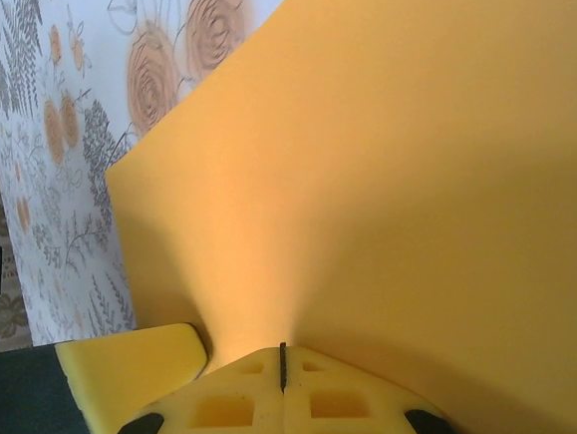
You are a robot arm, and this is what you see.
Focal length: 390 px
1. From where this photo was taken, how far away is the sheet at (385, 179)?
6.8 cm
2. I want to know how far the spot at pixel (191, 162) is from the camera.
11.5 cm
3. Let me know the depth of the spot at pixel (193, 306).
13.2 cm
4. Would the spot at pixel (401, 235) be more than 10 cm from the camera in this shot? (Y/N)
N
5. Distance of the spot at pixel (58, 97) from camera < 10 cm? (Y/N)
N
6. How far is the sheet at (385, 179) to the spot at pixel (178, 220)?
8.1 cm
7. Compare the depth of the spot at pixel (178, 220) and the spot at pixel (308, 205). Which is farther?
the spot at pixel (178, 220)
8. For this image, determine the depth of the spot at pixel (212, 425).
6.8 cm
